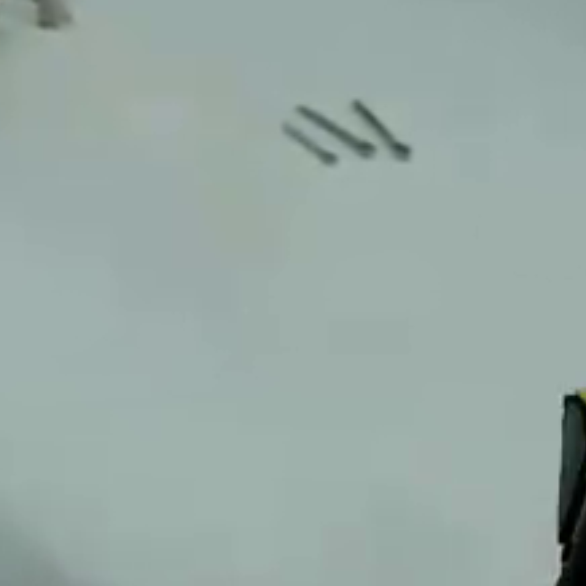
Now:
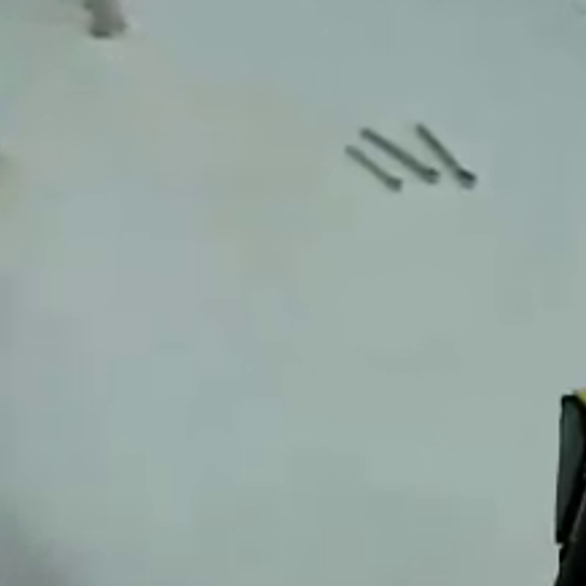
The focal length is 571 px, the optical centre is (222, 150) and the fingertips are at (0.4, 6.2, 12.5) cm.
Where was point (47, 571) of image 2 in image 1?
[39, 569]
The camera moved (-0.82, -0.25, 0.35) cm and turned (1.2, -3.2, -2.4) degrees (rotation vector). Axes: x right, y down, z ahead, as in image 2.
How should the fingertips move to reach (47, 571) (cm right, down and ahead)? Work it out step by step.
Same point in image 1: (39, 569)
Lens distortion: too large to triangulate
Depth by eye: about 14.1 cm
Right of the camera: about -5.7 cm
Down from the camera: about 13.6 cm
Offset = (right, down, depth) - fingertips = (-5.7, 13.6, 14.1) - (0.4, 6.2, 12.5) = (-6.1, 7.4, 1.6) cm
Between the fingers? no
